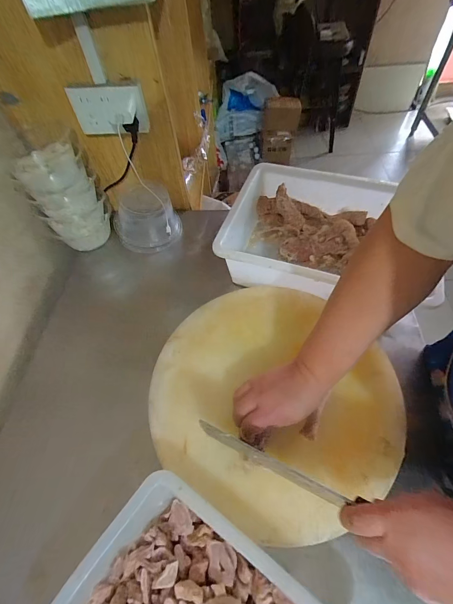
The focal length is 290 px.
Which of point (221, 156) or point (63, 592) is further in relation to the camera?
point (221, 156)

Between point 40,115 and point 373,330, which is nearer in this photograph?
point 373,330

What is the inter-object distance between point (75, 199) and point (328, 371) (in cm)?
64.8

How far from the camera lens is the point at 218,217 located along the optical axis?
0.83 metres

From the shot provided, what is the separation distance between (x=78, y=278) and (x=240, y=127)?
157.3cm

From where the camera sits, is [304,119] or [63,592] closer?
[63,592]

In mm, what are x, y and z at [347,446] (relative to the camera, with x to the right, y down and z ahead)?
(184, 219, 442)

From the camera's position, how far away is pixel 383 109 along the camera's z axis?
2.25 m

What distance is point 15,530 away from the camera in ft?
1.55

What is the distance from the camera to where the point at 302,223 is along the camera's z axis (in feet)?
2.34

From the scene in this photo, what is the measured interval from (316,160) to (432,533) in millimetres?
2233

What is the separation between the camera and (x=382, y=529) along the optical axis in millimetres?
274

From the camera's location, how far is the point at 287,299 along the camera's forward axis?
0.59 m

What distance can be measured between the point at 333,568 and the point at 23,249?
2.732 feet

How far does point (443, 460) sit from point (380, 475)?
13.8 centimetres

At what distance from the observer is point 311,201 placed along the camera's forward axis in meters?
0.73

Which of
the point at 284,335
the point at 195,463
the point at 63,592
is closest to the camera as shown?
the point at 63,592

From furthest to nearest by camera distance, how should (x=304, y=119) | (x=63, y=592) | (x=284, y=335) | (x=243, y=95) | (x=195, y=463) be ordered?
(x=304, y=119)
(x=243, y=95)
(x=284, y=335)
(x=195, y=463)
(x=63, y=592)

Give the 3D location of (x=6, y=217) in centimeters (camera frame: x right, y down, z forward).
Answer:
(-47.5, -18.3, 63.2)

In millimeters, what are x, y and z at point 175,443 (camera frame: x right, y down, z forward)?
(-80, 221, 456)

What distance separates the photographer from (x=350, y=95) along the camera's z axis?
2063 millimetres

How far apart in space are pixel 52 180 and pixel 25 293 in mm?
269

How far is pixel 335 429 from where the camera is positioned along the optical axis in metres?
0.46
